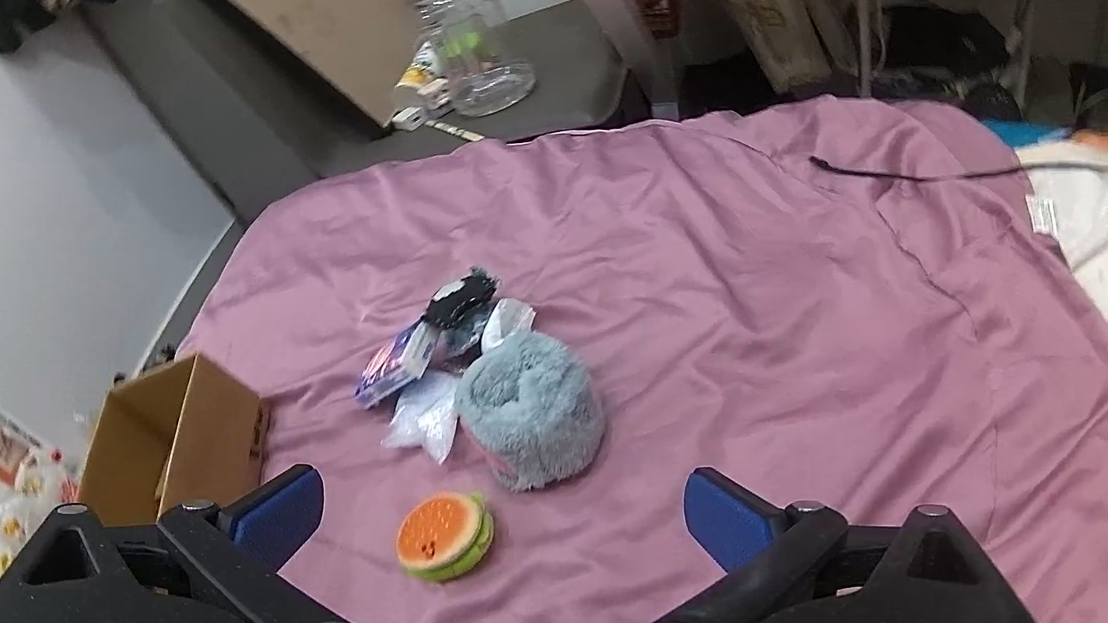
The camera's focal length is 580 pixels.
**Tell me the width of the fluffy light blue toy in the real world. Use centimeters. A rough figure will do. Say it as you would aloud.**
Seven centimetres.

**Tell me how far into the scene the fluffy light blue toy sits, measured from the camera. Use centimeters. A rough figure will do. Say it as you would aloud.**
Thirty-two centimetres.

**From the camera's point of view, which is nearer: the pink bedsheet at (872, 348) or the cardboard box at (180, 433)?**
The pink bedsheet.

